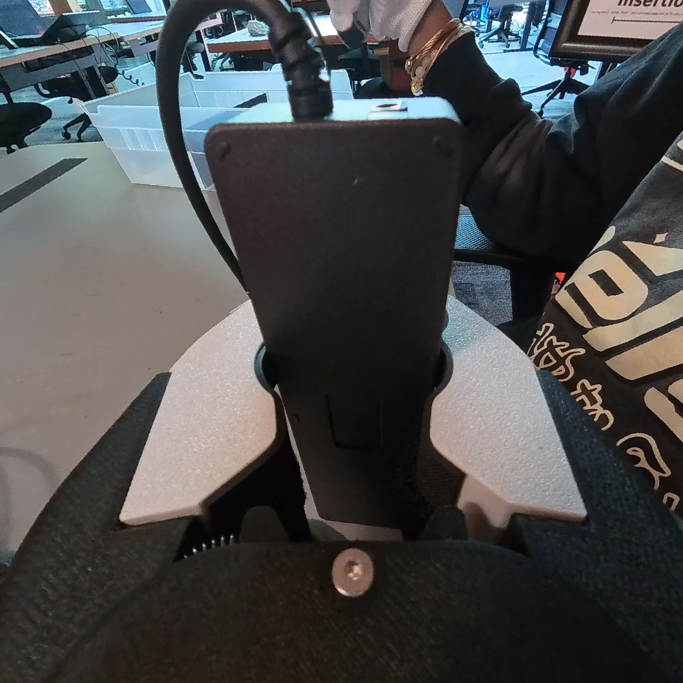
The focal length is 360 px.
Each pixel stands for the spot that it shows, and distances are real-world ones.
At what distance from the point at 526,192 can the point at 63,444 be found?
0.45m

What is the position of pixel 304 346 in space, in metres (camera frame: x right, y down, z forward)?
(-0.009, 0.001, 0.093)

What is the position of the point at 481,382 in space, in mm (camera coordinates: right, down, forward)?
(34, 10, 86)

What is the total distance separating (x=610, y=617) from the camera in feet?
0.15

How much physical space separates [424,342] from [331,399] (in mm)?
34

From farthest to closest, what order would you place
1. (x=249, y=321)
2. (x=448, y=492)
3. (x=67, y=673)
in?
(x=249, y=321), (x=448, y=492), (x=67, y=673)

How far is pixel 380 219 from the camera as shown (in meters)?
0.07

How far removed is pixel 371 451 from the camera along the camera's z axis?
12.1cm

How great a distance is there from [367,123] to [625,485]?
3.05 inches

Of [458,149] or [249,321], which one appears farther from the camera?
[249,321]

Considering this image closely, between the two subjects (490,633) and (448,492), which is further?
(448,492)

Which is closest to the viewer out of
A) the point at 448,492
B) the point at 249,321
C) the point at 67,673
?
the point at 67,673

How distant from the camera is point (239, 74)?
54.6cm

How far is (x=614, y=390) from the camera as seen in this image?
20.5 centimetres

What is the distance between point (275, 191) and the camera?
6.7cm

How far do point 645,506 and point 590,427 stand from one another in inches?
0.68

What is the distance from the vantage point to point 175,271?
1.152ft

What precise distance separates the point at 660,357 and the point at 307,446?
193 mm

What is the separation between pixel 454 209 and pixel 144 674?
0.08m

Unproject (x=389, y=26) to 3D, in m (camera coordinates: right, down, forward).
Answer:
(0.053, -0.344, 0.373)

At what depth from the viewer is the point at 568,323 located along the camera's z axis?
0.24 metres

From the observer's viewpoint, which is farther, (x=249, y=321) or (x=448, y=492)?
(x=249, y=321)

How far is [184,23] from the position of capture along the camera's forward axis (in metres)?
0.07
